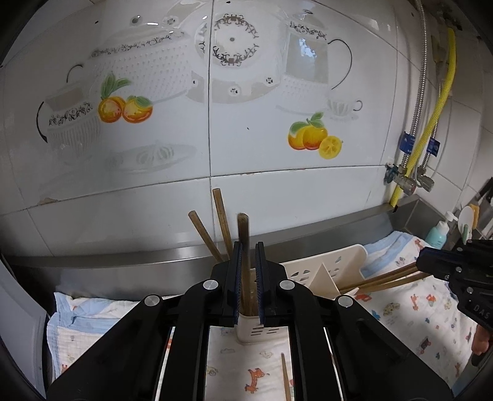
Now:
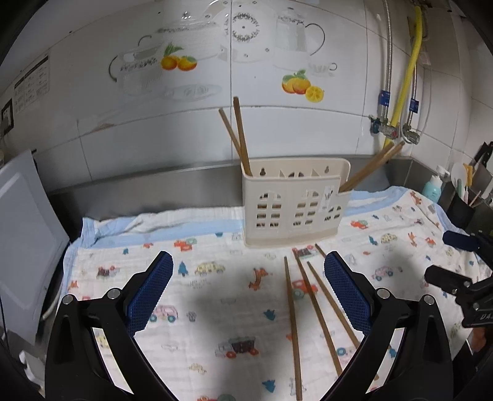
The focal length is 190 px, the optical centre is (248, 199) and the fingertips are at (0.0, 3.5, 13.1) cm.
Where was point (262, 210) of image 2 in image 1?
[257, 329]
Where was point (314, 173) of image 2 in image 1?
[322, 268]
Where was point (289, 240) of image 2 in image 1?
[286, 336]
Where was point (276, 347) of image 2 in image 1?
out of view
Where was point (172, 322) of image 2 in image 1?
out of view
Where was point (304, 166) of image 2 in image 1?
[312, 263]
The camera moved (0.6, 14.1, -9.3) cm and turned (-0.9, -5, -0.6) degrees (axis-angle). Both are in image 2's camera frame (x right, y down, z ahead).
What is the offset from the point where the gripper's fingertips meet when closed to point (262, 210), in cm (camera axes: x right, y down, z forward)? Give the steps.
Same point in image 1: (257, 329)
Lens distortion: too large to triangulate
Depth ≈ 29.0 cm
Right of the camera ≈ 2.0 cm
Down from the camera ≈ 1.6 cm
Offset = (right, down, depth) - fingertips = (2.0, 1.6, 29.0) - (0.0, 3.5, 13.1) = (2.0, -1.9, 15.9) cm
Would the fingertips close on that exact spot? no
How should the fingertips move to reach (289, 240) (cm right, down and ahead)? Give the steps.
Same point in image 1: (286, 336)
Lens distortion: too large to triangulate
Depth ≈ 33.3 cm
Right of the camera ≈ 7.3 cm
Down from the camera ≈ 7.4 cm
Offset = (right, down, depth) - fingertips = (7.3, 7.4, 33.3) - (0.0, 3.5, 13.1) = (7.3, 3.9, 20.2) cm
Would the fingertips close on that exact spot? no
